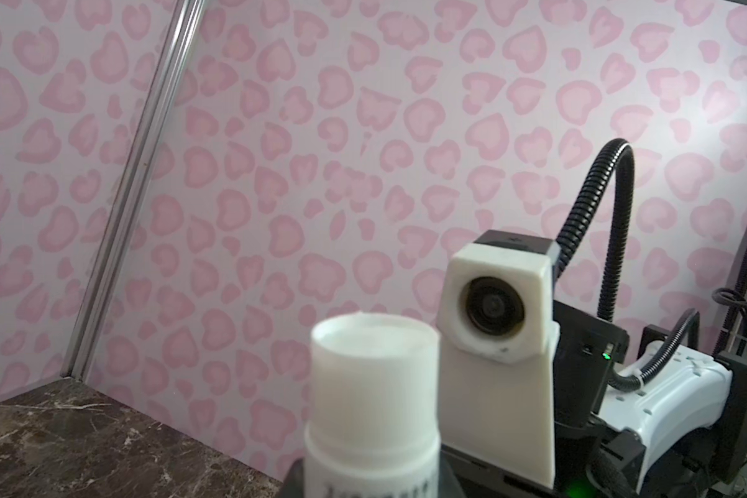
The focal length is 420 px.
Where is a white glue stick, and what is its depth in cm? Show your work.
Pixel: (384, 470)
Edge pixels: (304, 464), (438, 464)
Size in pixels = 438 − 304 = 134 px
Physical size ≈ 2.3 cm
Distance = focal length × physical size ÷ size in pixels = 420 × 2.3 ÷ 134 = 7.2 cm
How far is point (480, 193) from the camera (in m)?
0.724
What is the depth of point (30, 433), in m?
0.583
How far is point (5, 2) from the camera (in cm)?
49.7
